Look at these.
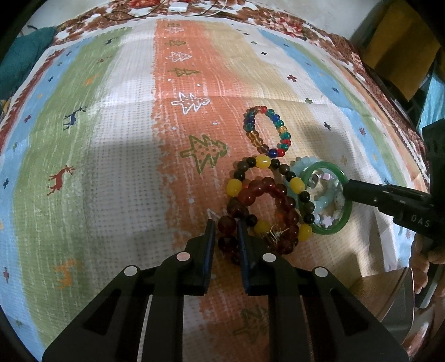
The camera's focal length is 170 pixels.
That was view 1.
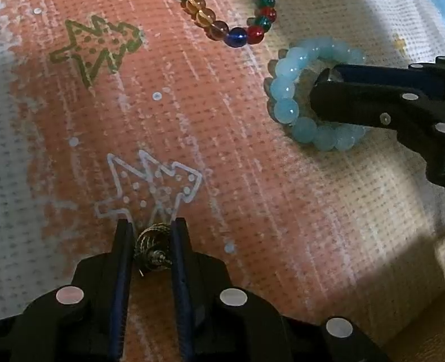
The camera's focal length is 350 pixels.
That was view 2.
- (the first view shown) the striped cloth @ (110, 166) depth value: 121mm
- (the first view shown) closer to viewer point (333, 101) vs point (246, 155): point (246, 155)
